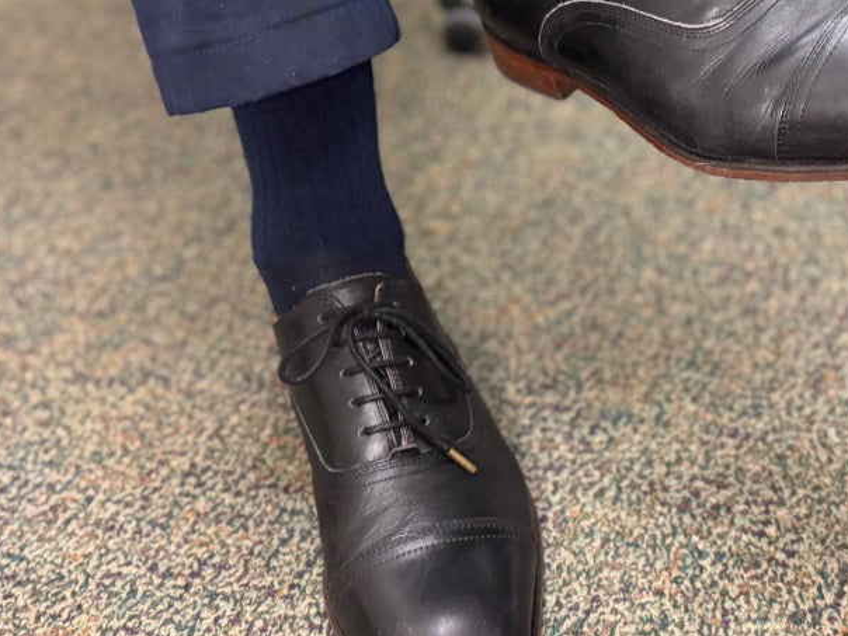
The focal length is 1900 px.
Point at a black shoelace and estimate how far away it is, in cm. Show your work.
Location: (383, 367)
Opposite edges: (320, 319), (475, 465)
Apparent span = sqrt((475 - 320)**2 + (465 - 319)**2) = 213 px
Actual span ~ 10.2 cm
Distance = focal length * actual span / apparent span = 1900 * 10.2 / 213 = 91.0 cm
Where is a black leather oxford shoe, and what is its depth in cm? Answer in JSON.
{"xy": [743, 25], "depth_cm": 84.3}
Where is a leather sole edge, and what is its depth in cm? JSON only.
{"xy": [760, 171], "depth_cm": 84.4}
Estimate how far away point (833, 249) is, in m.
1.091
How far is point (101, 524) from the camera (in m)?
0.931
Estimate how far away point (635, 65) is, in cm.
86.8
